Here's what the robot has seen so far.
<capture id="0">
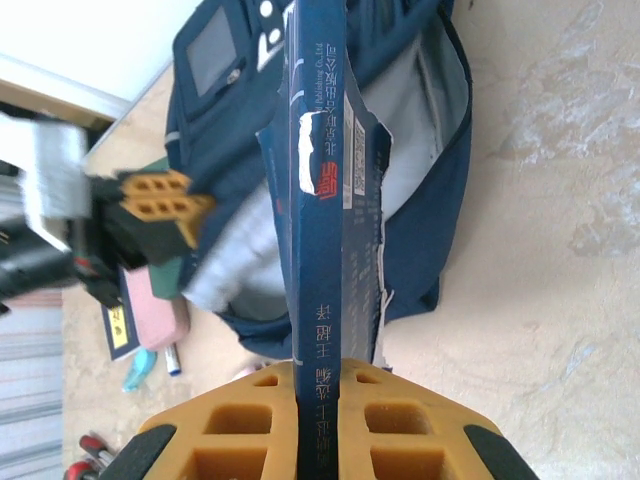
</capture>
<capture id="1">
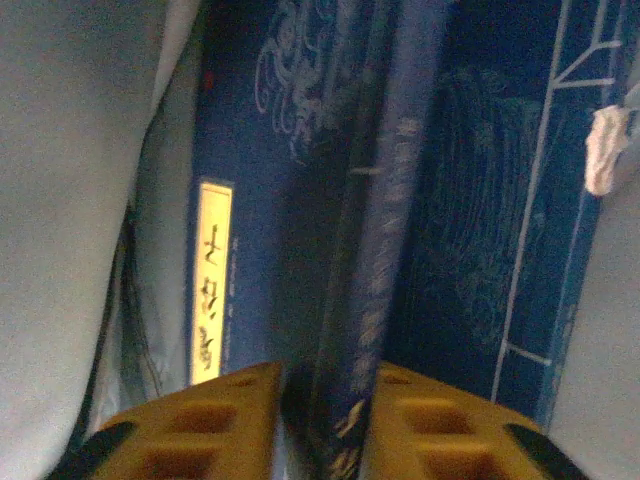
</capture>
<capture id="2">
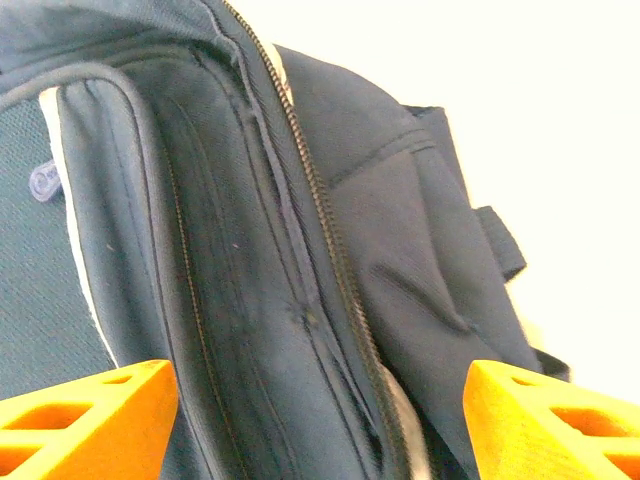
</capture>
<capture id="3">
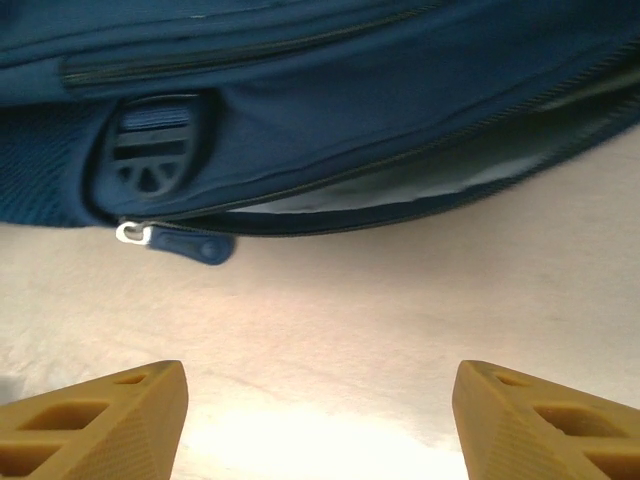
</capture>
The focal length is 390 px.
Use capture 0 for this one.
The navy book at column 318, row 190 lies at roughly 68 mm from the camera.
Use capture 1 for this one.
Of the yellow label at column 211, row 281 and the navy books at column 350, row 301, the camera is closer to the navy books.
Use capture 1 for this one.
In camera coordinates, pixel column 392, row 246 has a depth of 71 mm.
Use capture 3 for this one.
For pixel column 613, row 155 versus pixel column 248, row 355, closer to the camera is pixel column 613, row 155.
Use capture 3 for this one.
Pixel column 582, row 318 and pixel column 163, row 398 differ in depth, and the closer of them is pixel column 163, row 398.
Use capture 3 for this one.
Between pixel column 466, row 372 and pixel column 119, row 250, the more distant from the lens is pixel column 119, row 250.
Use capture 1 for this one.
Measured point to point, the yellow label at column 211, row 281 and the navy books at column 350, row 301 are 82 mm apart.
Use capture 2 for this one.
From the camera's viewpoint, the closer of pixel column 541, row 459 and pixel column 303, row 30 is pixel column 541, row 459.
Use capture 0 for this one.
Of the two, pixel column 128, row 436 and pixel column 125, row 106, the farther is pixel column 125, row 106.
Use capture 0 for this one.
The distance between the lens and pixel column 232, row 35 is 438 mm.
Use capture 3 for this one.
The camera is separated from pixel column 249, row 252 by 154 mm.
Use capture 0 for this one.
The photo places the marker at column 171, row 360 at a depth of 520 mm.
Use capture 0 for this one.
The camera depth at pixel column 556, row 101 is 273 mm.
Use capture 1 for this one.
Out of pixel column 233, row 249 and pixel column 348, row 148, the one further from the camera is pixel column 233, row 249.
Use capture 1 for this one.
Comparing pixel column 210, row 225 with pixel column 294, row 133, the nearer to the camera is pixel column 294, row 133.
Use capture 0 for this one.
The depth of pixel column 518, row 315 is 273 mm.
